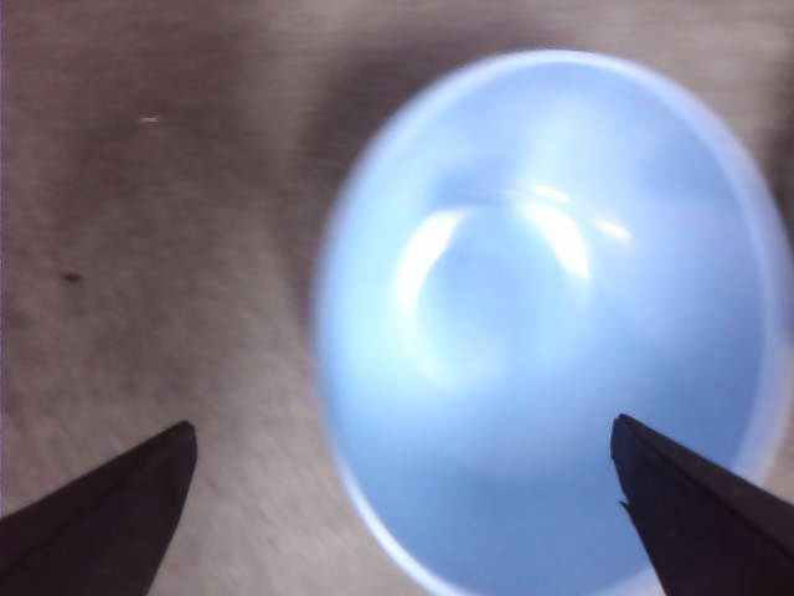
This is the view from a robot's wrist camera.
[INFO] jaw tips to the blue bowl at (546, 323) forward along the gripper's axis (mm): 75
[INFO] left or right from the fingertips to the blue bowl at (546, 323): right
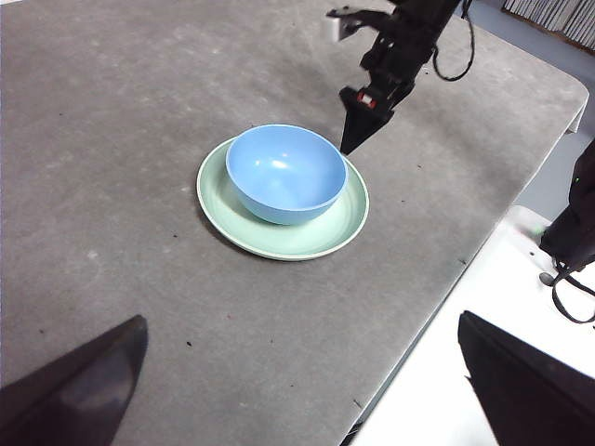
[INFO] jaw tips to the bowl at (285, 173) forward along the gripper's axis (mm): 410
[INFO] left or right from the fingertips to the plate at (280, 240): left
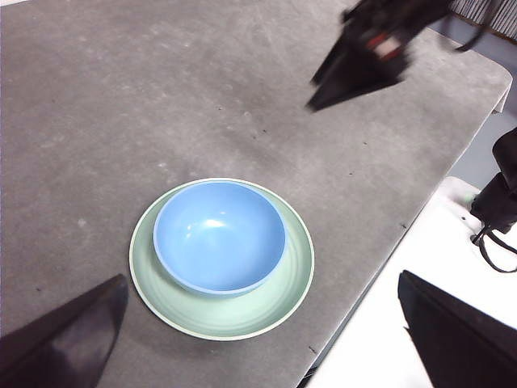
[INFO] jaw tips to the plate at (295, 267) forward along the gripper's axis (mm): 259
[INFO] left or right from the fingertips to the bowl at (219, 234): left
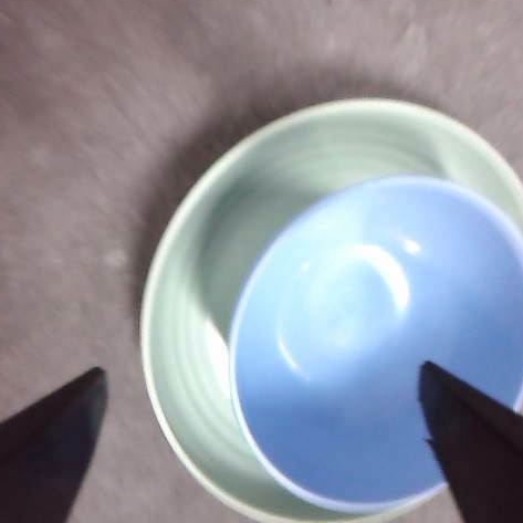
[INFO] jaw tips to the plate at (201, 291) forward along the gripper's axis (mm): 111
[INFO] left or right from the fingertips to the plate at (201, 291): left
